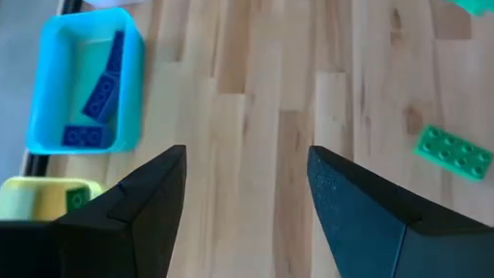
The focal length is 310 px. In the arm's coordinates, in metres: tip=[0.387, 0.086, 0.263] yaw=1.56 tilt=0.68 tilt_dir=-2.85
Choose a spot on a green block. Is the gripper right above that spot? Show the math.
Green block: at (446, 149)
Going straight down, the gripper lands at: (289, 189)
Offset right in the image: about 0.164 m
Offset up in the image: about 0.037 m
Image right, in the arm's axes = (cos(yaw), sin(yaw)) = (cos(1.56), sin(1.56)) = (0.011, 1.000)
Image up, in the arm's axes = (-sin(yaw), cos(yaw)) = (-1.000, 0.011)
Move = offset right * image right + offset up * image up = 0.164 * (0.011, 1.000) + 0.037 * (-1.000, 0.011) = (-0.035, 0.164) m
Goal = tip + move = (0.387, 0.086) + (-0.035, 0.164) = (0.352, 0.250) m
Distance to move = sqrt((-0.035)^2 + 0.164^2) = 0.168 m
Lined up (within 0.02 m)? 0.168 >= 0.02, so no
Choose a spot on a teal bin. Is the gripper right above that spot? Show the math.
Teal bin: at (77, 33)
Going straight down, the gripper lands at: (289, 189)
Offset right in the image: about -0.287 m
Offset up in the image: about 0.223 m
Image right, in the arm's axes = (cos(yaw), sin(yaw)) = (cos(1.56), sin(1.56)) = (0.011, 1.000)
Image up, in the arm's axes = (-sin(yaw), cos(yaw)) = (-1.000, 0.011)
Move = offset right * image right + offset up * image up = -0.287 * (0.011, 1.000) + 0.223 * (-1.000, 0.011) = (-0.226, -0.285) m
Goal = tip + move = (0.387, 0.086) + (-0.226, -0.285) = (0.161, -0.199) m
Distance to move = sqrt((-0.226)^2 + (-0.285)^2) = 0.364 m
Lined up (within 0.02 m)? 0.364 >= 0.02, so no
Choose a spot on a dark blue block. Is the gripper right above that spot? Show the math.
Dark blue block: at (113, 66)
Going straight down, the gripper lands at: (289, 189)
Offset right in the image: about -0.225 m
Offset up in the image: about 0.165 m
Image right, in the arm's axes = (cos(yaw), sin(yaw)) = (cos(1.56), sin(1.56)) = (0.011, 1.000)
Image up, in the arm's axes = (-sin(yaw), cos(yaw)) = (-1.000, 0.011)
Move = offset right * image right + offset up * image up = -0.225 * (0.011, 1.000) + 0.165 * (-1.000, 0.011) = (-0.167, -0.223) m
Goal = tip + move = (0.387, 0.086) + (-0.167, -0.223) = (0.220, -0.137) m
Distance to move = sqrt((-0.167)^2 + (-0.223)^2) = 0.279 m
Lined up (within 0.02 m)? 0.279 >= 0.02, so no
